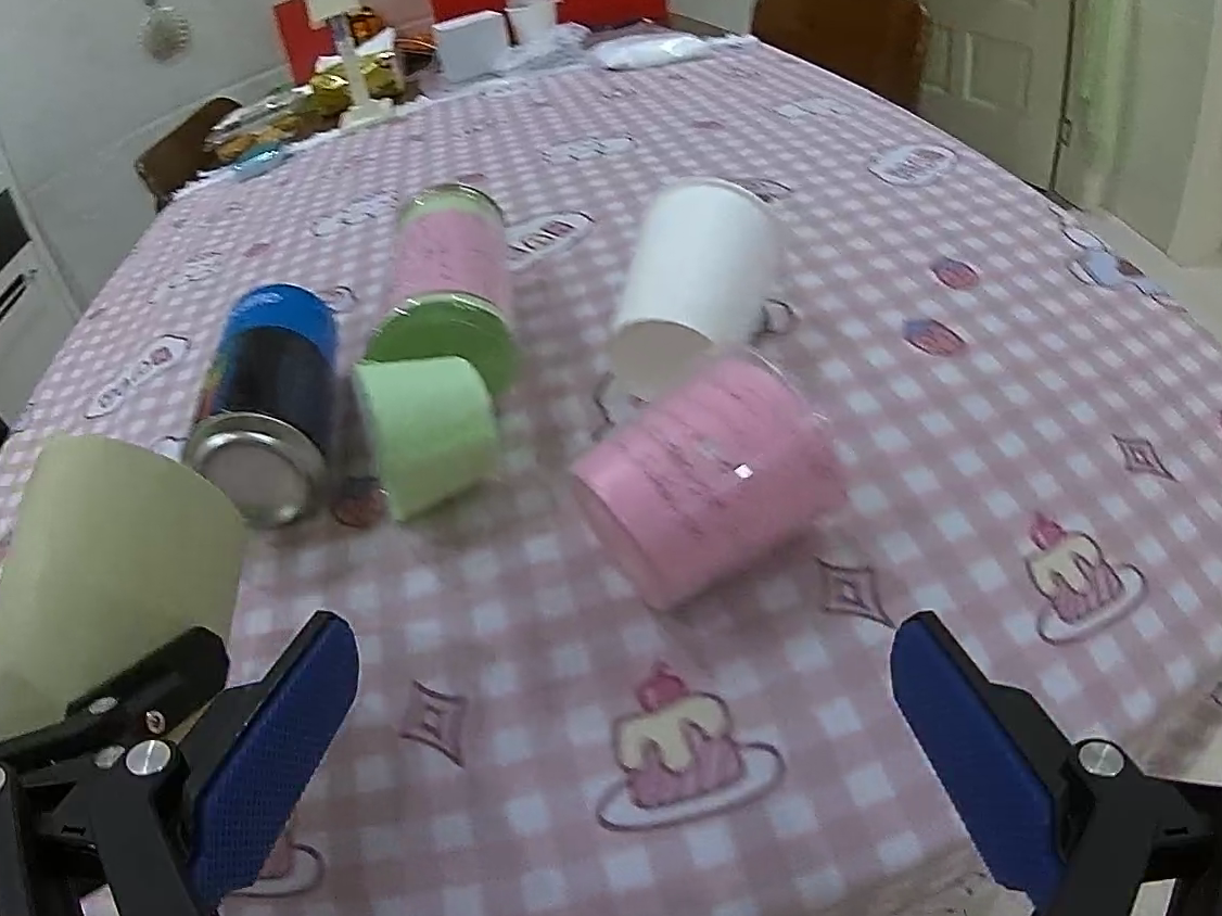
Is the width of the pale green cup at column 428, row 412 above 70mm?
no
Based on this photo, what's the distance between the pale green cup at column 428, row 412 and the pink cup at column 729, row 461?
about 110mm
